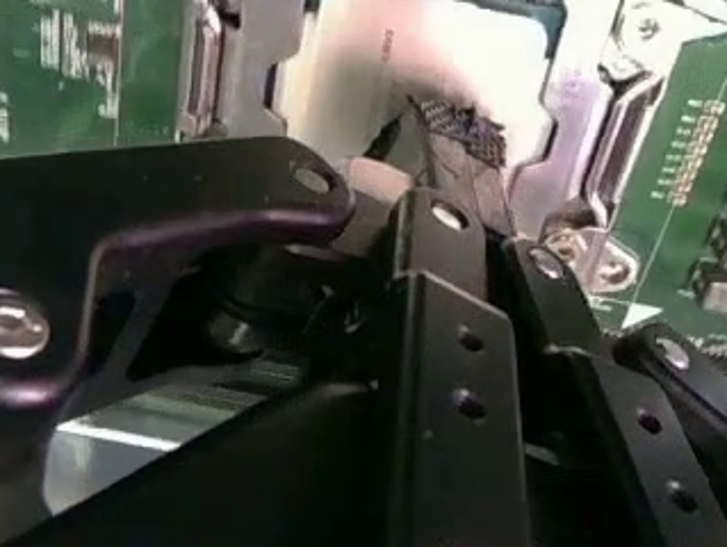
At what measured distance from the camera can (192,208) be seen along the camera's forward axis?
0.09 meters

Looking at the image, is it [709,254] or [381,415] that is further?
[709,254]

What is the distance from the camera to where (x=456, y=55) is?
0.15 metres

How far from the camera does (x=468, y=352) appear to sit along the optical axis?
0.09 metres

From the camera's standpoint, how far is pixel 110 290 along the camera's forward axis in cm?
8.7

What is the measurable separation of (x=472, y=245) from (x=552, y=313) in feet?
0.05

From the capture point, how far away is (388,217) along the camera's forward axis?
12.1 cm

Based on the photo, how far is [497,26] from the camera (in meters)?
0.15

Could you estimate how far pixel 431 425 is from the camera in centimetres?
7.8

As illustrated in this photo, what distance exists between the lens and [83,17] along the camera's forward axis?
0.16 m

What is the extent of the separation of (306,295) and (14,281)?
41 mm

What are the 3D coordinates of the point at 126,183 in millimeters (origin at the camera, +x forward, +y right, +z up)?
(93, -24, 9)

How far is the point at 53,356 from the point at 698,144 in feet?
0.42

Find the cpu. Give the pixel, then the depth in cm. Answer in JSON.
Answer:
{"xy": [354, 39], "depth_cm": 14.9}

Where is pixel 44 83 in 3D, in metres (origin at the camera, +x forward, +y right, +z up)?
(0.167, -0.059, 0.035)

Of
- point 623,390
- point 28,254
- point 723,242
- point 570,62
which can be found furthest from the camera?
point 723,242

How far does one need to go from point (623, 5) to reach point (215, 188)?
0.270 ft
